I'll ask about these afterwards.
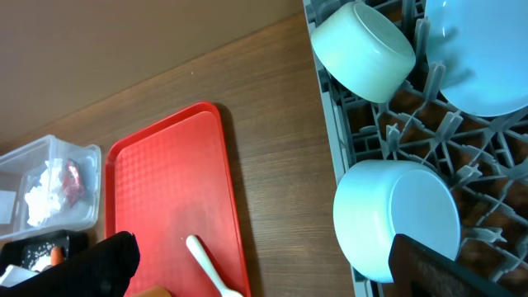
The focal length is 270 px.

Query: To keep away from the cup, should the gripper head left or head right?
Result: Left.
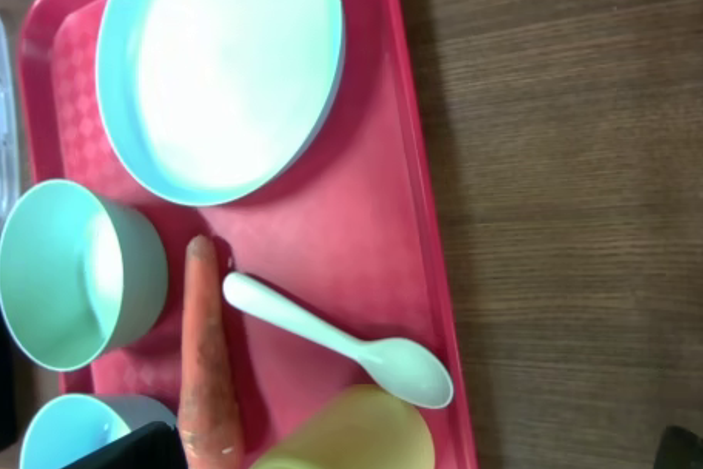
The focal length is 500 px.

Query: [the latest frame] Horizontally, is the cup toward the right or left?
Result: Left.
